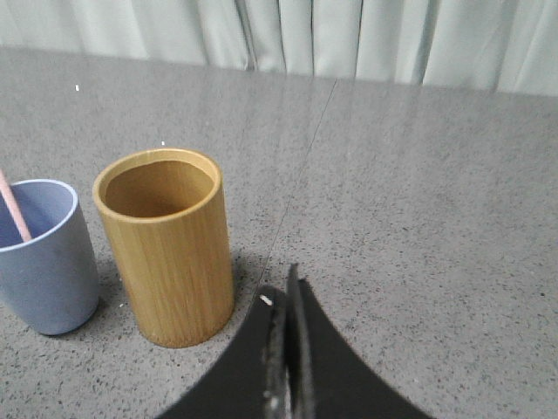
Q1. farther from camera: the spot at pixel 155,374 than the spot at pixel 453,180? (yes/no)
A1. No.

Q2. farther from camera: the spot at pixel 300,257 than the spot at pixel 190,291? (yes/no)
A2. Yes.

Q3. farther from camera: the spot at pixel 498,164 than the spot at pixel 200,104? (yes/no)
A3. No.

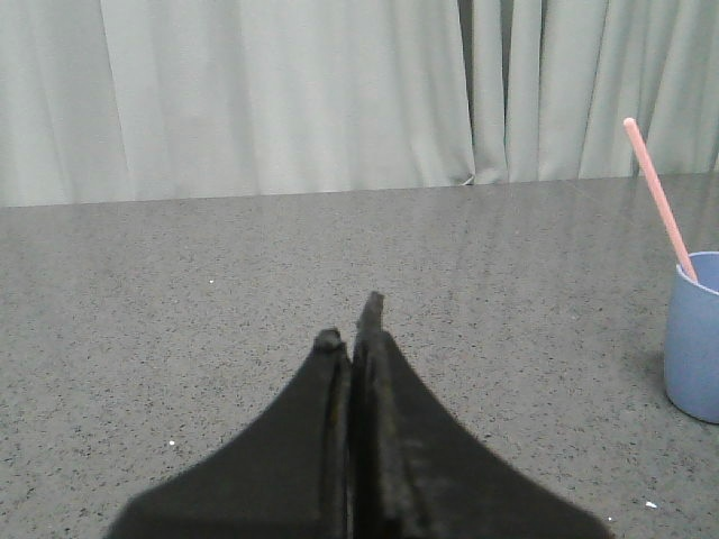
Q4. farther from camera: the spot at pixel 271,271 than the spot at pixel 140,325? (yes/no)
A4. Yes.

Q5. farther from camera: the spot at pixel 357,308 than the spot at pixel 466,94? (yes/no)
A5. No.

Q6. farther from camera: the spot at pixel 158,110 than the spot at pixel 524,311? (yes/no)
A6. Yes.

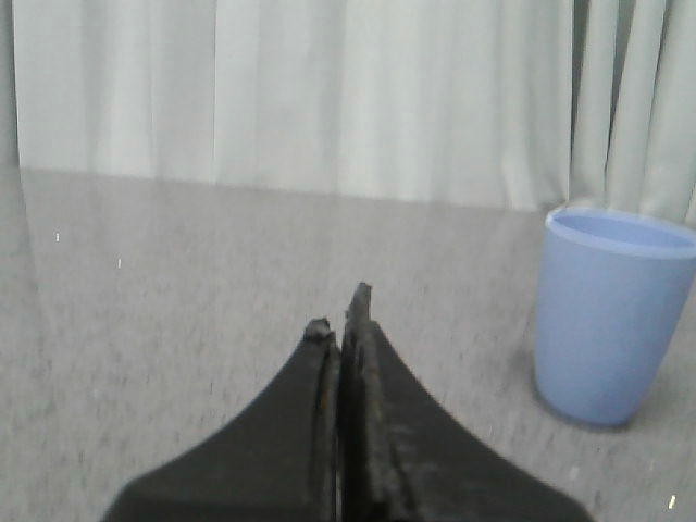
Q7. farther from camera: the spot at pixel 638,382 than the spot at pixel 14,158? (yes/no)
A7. No.

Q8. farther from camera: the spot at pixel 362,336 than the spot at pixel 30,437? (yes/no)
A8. No.

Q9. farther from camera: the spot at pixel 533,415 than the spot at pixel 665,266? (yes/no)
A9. Yes.

